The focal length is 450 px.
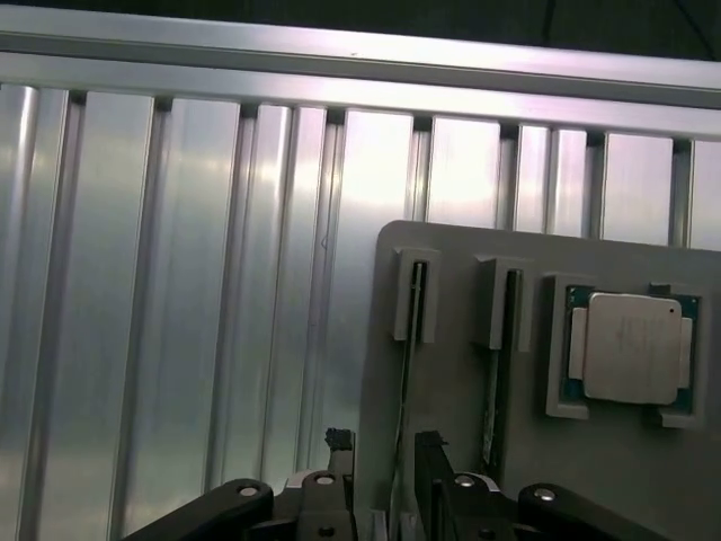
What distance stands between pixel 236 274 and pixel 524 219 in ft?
0.435

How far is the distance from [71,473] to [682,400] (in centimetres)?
26.2

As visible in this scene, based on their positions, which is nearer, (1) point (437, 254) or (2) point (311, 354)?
(1) point (437, 254)

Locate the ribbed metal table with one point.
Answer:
(170, 282)

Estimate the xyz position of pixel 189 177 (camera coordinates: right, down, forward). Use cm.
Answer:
(-7.7, -4.5, 20.2)

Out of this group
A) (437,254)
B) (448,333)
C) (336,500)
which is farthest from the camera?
(448,333)

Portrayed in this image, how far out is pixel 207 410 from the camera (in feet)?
0.646

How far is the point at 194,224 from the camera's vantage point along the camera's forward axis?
0.201 m

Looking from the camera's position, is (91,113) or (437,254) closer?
(437,254)

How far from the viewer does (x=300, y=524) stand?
84mm

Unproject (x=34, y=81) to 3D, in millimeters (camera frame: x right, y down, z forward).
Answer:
(-151, -90, 203)

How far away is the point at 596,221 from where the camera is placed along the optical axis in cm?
20.0

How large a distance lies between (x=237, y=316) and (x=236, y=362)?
21 mm

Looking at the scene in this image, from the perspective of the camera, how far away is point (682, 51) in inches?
41.75

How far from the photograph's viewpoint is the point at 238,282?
200 millimetres

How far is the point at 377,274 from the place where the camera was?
193 millimetres

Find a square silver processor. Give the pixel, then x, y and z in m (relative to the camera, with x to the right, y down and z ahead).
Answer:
[629,346], at (0.108, 0.028, 0.175)

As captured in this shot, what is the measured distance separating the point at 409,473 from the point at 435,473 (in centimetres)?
8.9

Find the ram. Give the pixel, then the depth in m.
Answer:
(408, 372), 0.186 m

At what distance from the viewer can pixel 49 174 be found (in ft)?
0.661

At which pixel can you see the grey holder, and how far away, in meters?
(607,472), 0.186 meters
